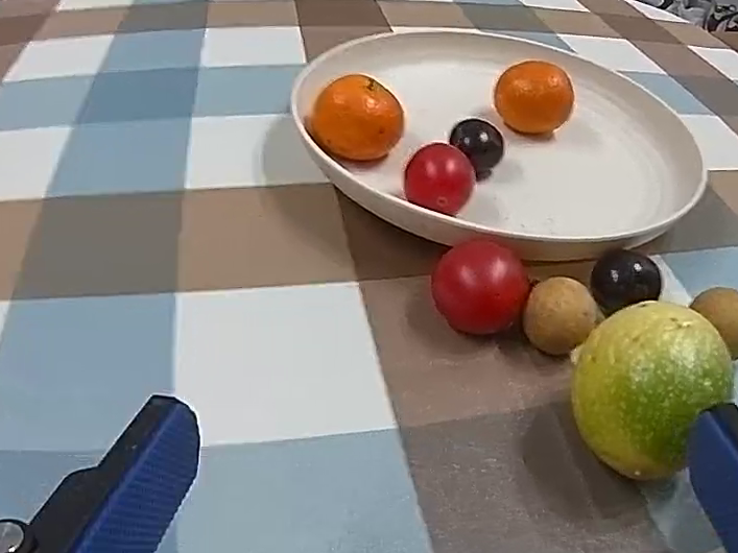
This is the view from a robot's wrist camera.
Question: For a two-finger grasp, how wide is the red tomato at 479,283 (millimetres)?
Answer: roughly 38 millimetres

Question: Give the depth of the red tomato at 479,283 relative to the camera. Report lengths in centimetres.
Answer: About 25.3 centimetres from the camera.

